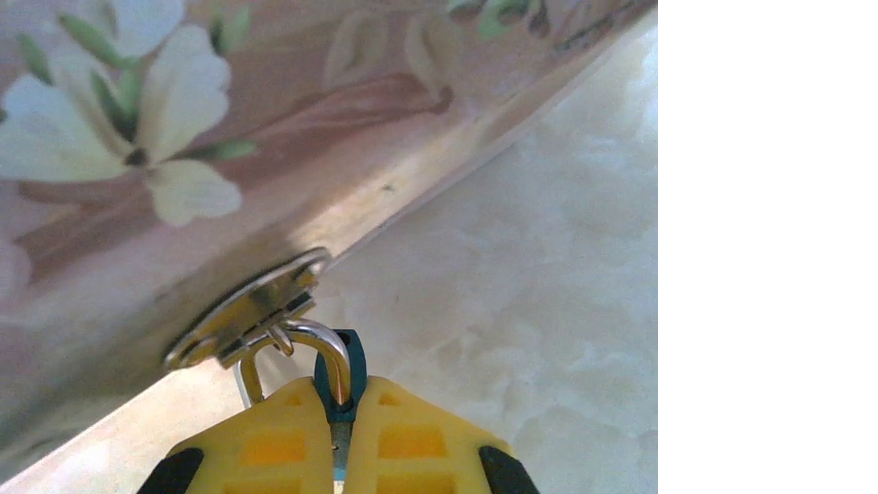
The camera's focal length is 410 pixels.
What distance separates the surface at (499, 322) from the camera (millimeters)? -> 131 millimetres
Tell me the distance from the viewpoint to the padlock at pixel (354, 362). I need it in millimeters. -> 87 millimetres
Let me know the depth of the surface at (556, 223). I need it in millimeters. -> 142 millimetres
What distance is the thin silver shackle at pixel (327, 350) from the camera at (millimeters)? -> 80 millimetres
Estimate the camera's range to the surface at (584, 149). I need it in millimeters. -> 150 millimetres
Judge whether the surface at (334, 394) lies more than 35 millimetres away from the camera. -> yes
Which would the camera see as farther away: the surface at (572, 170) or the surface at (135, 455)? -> the surface at (572, 170)
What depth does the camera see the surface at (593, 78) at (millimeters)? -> 158 millimetres
